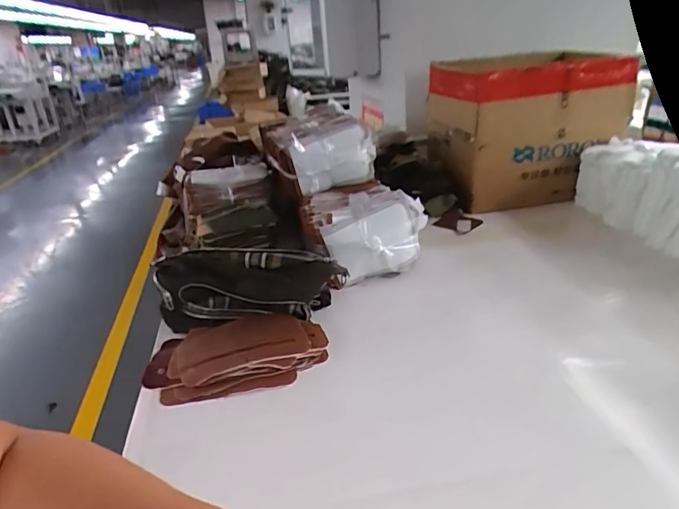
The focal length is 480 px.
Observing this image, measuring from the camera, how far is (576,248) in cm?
105.6

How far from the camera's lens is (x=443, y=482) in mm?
532

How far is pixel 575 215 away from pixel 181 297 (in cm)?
89.5

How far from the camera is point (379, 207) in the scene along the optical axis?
890 mm

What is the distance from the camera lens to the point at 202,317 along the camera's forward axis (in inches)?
30.63

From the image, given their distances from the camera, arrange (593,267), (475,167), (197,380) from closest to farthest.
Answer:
(197,380) < (593,267) < (475,167)

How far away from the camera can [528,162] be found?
1129mm

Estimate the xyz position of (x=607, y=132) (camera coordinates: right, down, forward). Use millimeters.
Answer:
(632, -288, 1128)

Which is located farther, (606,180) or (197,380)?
(606,180)

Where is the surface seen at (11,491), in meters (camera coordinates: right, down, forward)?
(-0.179, 0.129, 0.260)

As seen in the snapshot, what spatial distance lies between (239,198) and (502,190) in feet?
2.05

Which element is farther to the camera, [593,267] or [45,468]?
[593,267]

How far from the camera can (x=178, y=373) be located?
690mm

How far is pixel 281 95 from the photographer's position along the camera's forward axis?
2762mm

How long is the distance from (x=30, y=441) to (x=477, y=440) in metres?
0.46

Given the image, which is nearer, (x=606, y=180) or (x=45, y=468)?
(x=45, y=468)

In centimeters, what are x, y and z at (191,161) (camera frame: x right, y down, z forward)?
(-36.3, -22.8, 116.7)

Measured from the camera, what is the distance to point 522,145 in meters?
1.10

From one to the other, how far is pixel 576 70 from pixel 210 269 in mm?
876

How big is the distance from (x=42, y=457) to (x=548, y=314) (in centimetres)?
82.7

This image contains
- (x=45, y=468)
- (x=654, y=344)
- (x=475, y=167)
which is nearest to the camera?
(x=45, y=468)

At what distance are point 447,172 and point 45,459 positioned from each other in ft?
3.29

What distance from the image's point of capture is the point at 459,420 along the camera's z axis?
1.984 feet
